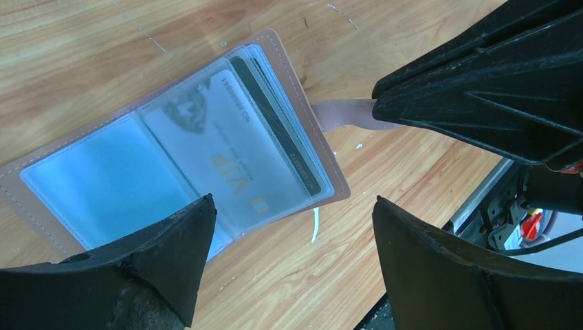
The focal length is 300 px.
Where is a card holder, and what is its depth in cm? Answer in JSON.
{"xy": [219, 135], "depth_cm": 16.0}
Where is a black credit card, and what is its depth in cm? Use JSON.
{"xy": [245, 75], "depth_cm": 15.0}
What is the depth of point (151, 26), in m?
0.162
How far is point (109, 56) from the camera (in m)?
0.154
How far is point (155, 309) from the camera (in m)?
0.084
